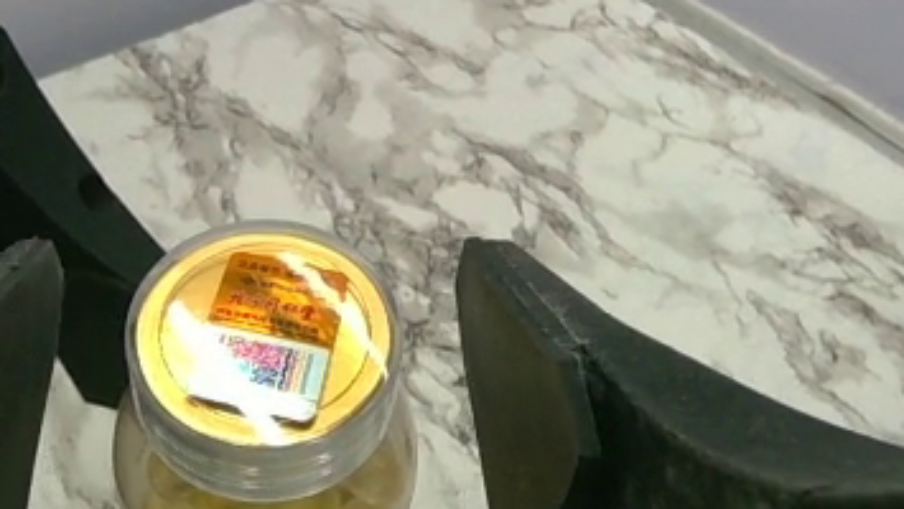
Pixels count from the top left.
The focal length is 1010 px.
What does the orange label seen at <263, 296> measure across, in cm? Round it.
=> 1 cm
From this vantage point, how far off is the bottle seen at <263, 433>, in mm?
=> 134 mm
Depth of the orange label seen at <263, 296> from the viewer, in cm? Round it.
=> 15 cm
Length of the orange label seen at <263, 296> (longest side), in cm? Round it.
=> 2 cm
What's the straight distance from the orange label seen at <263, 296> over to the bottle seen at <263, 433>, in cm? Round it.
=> 2 cm
